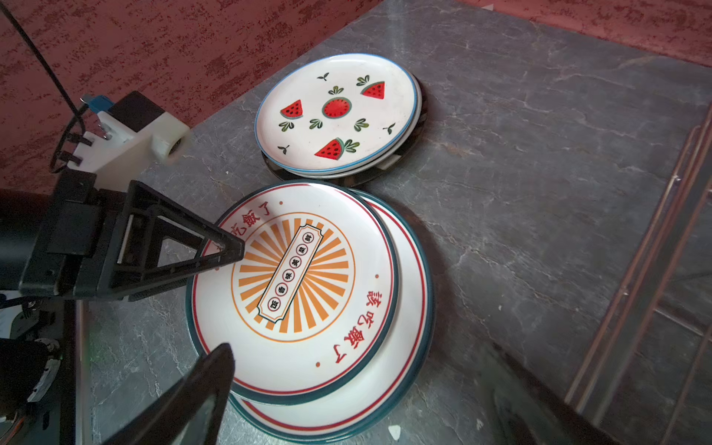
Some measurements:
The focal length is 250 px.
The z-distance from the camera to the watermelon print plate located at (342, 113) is 32.5 cm.
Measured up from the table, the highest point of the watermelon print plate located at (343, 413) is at 3.0 cm.
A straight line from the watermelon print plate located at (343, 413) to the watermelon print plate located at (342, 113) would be 29.6 cm long.
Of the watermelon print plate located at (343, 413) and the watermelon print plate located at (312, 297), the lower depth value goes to the watermelon print plate located at (343, 413).
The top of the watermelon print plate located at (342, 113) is 4.2 cm above the table.
